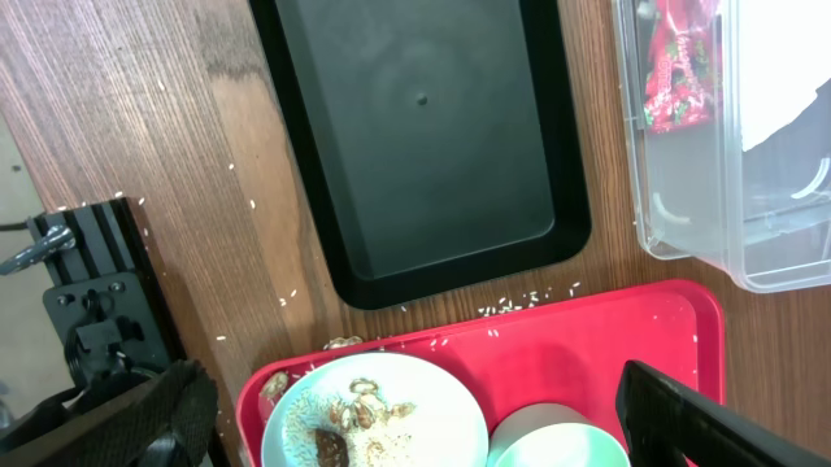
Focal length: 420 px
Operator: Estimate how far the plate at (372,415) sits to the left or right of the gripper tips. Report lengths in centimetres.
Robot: Left 3.7 centimetres.
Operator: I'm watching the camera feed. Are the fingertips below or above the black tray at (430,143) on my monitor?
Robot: Below.
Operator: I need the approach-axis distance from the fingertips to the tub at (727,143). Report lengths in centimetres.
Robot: 15.8 centimetres.
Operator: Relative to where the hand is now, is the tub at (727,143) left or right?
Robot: Right.
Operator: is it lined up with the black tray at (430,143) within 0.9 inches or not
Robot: Yep.
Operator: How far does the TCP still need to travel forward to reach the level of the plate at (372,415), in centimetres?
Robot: 17.7 centimetres.
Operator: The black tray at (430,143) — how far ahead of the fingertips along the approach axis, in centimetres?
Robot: 24.5 centimetres.
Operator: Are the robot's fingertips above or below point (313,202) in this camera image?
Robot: Below.
